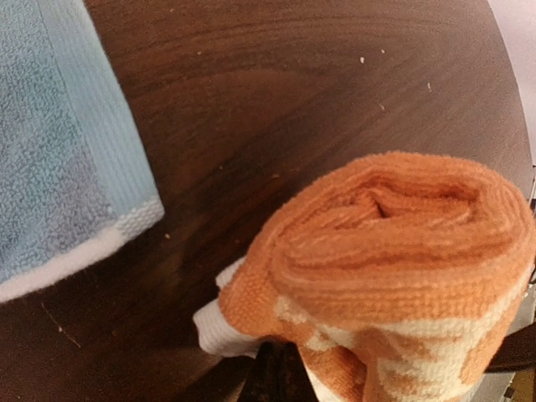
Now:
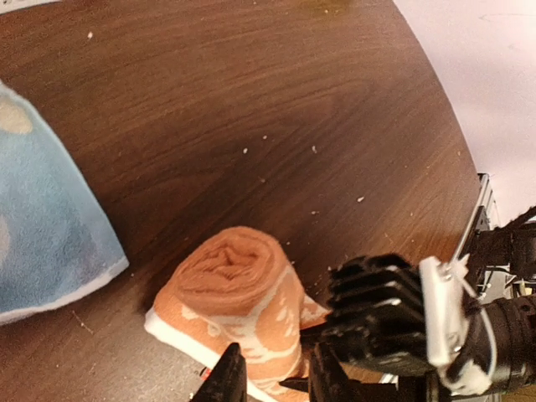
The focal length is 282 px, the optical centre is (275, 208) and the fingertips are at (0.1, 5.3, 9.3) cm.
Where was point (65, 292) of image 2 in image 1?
[20, 268]
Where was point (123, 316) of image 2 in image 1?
[143, 317]
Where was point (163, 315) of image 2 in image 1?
[243, 321]
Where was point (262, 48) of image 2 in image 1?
out of view
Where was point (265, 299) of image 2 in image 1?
[519, 283]
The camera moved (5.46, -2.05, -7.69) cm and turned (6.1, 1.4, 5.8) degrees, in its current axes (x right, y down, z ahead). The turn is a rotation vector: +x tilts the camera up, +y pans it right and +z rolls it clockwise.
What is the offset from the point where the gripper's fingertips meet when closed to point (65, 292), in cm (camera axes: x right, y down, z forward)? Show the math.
Match in image 1: (20, 268)
Lens distortion: too large to triangulate
Estimated depth ≈ 12.1 cm
Right of the camera ≈ -11.5 cm
Down from the camera ≈ 4.6 cm
Offset = (right, down, depth) - fingertips = (-11.5, 4.6, 12.1) - (0.1, 5.3, 9.3) = (-11.6, -0.7, 2.8) cm
Between the fingers? no
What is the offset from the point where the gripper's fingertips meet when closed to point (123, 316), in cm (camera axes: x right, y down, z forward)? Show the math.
Match in image 1: (143, 317)
Lens distortion: too large to triangulate
Estimated depth ≈ 14.8 cm
Right of the camera ≈ -9.3 cm
Down from the camera ≈ 6.6 cm
Offset = (right, down, depth) - fingertips = (-9.3, 6.6, 14.8) - (0.1, 5.3, 9.3) = (-9.4, 1.3, 5.5) cm
Between the fingers? no
